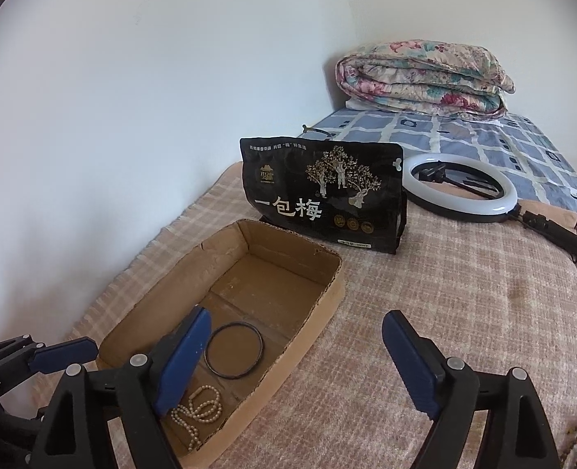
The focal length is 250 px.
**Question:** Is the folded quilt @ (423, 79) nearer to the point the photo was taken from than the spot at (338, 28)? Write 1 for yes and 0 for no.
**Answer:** 1

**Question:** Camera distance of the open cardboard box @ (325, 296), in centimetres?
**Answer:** 20.9

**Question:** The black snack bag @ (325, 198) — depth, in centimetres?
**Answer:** 32.1

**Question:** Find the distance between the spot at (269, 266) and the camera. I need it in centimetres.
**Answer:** 32.8

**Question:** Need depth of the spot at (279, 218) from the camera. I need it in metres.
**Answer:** 0.374

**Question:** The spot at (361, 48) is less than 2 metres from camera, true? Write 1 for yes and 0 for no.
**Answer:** 1

